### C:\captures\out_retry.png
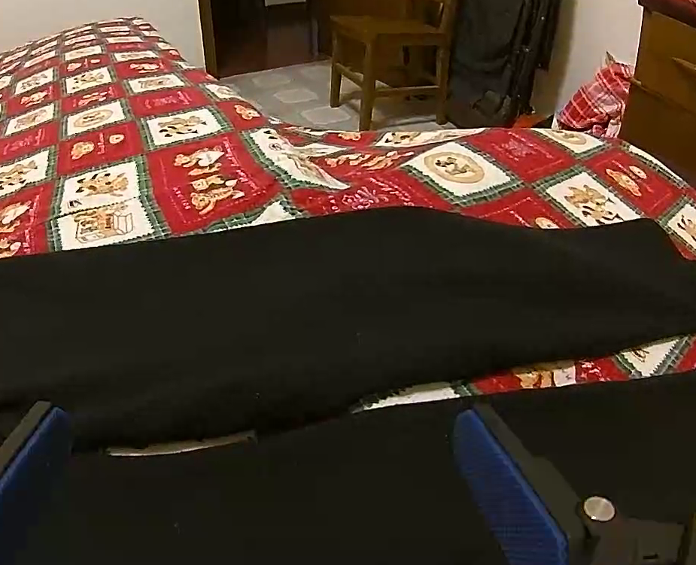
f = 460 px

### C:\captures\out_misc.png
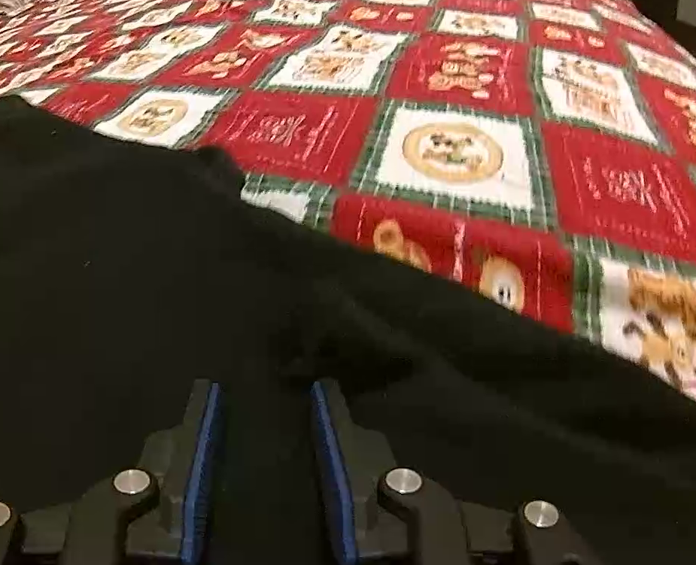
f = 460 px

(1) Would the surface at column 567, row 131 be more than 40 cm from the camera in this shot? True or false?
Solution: False.
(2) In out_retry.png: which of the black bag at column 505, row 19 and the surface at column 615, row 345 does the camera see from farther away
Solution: black bag at column 505, row 19
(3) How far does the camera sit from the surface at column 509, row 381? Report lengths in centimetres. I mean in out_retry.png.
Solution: 23.0
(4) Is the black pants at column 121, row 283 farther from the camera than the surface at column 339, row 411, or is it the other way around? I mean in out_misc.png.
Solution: black pants at column 121, row 283
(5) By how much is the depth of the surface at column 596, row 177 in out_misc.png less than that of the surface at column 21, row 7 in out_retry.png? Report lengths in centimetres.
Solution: 121.8
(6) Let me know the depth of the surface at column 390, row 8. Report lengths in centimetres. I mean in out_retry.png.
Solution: 194.2
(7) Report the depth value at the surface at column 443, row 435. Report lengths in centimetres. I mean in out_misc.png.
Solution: 11.0
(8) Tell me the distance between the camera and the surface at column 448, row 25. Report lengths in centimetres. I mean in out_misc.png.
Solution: 37.8
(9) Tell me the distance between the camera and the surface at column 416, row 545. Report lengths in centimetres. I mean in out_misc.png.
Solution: 6.3
